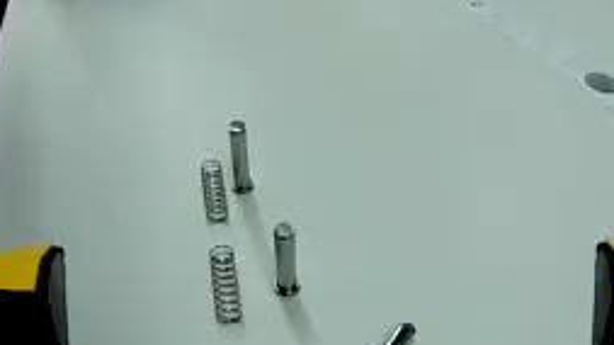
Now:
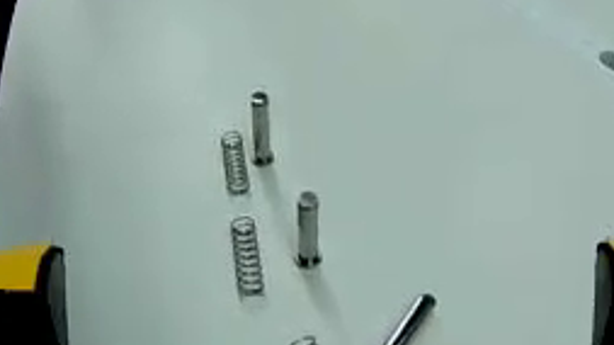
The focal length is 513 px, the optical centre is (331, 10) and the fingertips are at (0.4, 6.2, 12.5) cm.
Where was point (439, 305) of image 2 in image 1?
[420, 333]
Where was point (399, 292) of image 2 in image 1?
[379, 321]
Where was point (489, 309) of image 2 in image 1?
[475, 331]
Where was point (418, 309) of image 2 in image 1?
[397, 338]
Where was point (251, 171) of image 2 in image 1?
[230, 199]
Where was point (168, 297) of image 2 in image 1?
[148, 324]
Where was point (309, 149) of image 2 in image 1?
[289, 174]
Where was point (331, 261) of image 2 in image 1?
[308, 289]
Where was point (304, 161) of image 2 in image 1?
[283, 187]
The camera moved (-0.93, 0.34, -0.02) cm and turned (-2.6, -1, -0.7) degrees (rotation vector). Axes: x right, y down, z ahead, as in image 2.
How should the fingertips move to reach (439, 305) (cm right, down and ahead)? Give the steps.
Same point in image 1: (420, 333)
Lens distortion: too large to triangulate
Depth ≈ 25.8 cm
Right of the camera ≈ 6.3 cm
Down from the camera ≈ 17.1 cm
From the fingertips = (right, down, depth) − fingertips = (6.3, 17.1, 25.8) − (0.4, 6.2, 12.5) = (5.9, 10.9, 13.3) cm
If I closed now, would that point be between the fingertips? no
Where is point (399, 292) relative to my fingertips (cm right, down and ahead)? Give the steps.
Same point in image 1: (379, 321)
Lens distortion: too large to triangulate
Depth ≈ 26.7 cm
Right of the camera ≈ 4.0 cm
Down from the camera ≈ 16.5 cm
From the fingertips = (right, down, depth) − fingertips = (4.0, 16.5, 26.7) − (0.4, 6.2, 12.5) = (3.6, 10.3, 14.2) cm
If I closed now, would that point be between the fingertips? no
